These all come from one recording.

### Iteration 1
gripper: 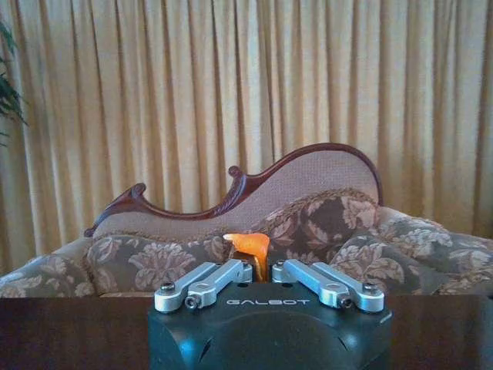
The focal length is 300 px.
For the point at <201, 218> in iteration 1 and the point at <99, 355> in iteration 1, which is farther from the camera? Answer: Probably the point at <201, 218> in iteration 1.
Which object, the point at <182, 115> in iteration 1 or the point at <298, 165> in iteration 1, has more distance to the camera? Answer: Probably the point at <182, 115> in iteration 1.

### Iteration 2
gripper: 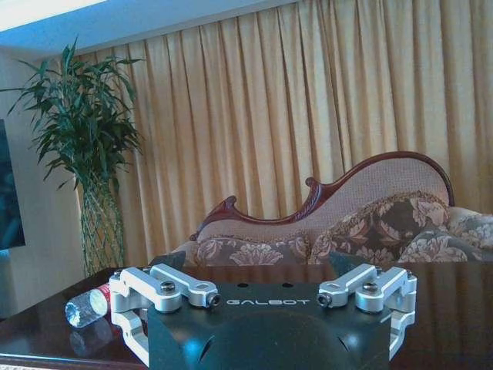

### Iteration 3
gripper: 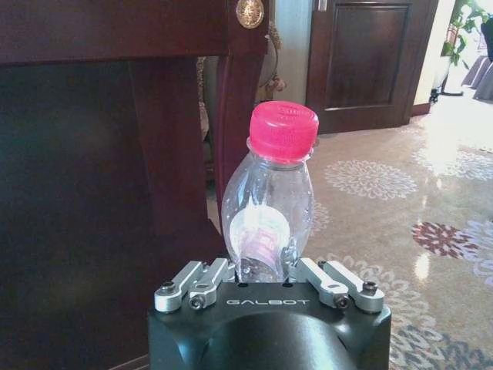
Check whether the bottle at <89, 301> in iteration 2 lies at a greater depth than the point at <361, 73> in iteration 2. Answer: no
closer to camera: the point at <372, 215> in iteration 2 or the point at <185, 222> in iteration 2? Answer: The point at <372, 215> in iteration 2 is closer.
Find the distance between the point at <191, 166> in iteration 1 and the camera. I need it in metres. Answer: Looks like 2.2 metres.
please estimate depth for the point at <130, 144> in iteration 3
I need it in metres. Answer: I'd say 0.8 metres.
